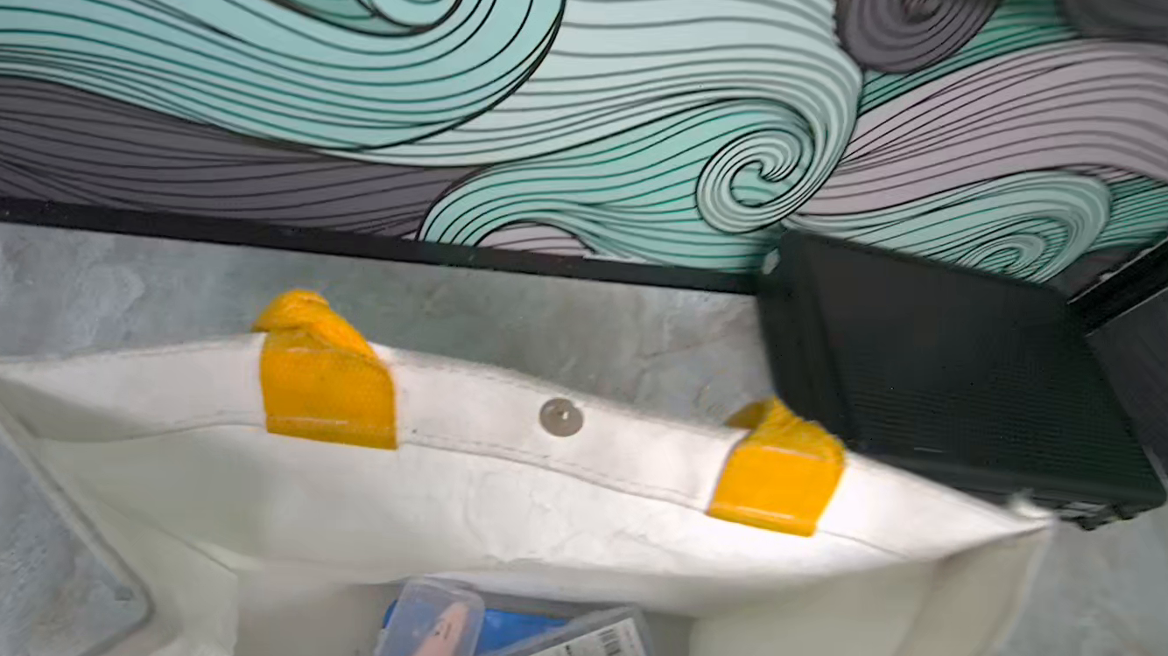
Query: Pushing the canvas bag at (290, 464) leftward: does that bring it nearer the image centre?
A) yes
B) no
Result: B) no
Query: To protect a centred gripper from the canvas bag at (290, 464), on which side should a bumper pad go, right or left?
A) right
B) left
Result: B) left
